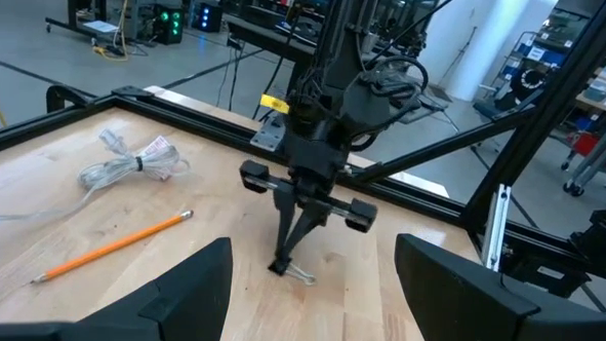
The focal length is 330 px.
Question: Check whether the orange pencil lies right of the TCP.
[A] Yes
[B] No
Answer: B

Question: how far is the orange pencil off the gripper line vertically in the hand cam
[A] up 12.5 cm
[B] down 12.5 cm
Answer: B

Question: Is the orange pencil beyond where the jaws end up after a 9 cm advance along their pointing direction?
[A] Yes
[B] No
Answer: A

